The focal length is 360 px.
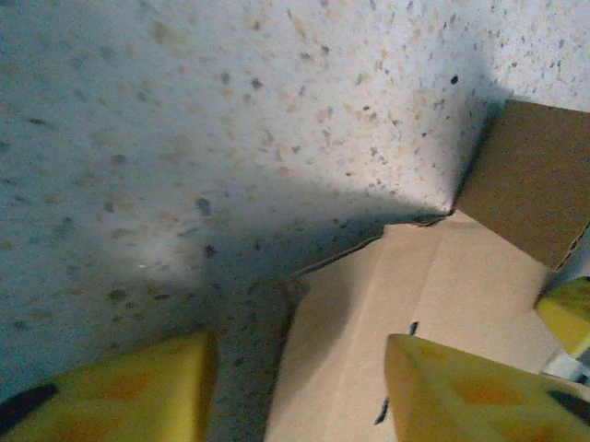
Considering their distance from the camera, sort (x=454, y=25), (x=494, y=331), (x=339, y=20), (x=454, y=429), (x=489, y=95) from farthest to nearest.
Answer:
(x=494, y=331) > (x=489, y=95) > (x=454, y=25) > (x=339, y=20) > (x=454, y=429)

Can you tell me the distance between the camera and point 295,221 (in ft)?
0.329

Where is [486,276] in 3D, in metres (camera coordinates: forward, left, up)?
(0.193, -0.104, -0.030)

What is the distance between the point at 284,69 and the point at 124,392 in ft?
0.249

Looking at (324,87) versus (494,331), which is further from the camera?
(494,331)

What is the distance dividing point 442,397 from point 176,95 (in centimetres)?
7.4

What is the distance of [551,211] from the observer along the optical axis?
0.375ft

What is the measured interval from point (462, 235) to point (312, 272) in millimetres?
87

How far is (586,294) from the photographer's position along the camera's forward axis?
25.0cm

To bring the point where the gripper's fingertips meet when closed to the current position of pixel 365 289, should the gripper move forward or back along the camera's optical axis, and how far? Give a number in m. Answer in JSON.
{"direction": "forward", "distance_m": 0.036}

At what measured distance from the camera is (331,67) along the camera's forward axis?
0.294ft

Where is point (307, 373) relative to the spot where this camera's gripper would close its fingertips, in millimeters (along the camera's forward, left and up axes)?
(33, -3, -20)

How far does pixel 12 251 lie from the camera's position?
0.064 metres

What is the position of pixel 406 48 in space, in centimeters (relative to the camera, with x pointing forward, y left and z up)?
(10.2, -3.2, 4.9)

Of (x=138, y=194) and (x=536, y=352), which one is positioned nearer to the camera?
(x=138, y=194)

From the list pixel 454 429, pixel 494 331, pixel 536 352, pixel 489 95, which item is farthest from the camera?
pixel 536 352

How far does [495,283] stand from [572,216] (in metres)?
0.105

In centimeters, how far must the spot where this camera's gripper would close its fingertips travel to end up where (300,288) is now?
2.1

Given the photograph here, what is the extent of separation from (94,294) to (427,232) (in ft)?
0.382

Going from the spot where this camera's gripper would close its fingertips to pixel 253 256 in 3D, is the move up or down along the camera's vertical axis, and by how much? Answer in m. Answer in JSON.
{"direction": "up", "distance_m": 0.025}

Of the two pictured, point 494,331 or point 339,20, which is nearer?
point 339,20

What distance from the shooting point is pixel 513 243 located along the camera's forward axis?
124 mm

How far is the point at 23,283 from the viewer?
0.067m

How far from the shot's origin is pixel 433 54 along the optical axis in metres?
0.109

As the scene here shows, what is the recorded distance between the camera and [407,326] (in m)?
0.159

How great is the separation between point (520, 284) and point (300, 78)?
0.217m

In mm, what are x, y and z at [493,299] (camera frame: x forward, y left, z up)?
(212, -118, -47)
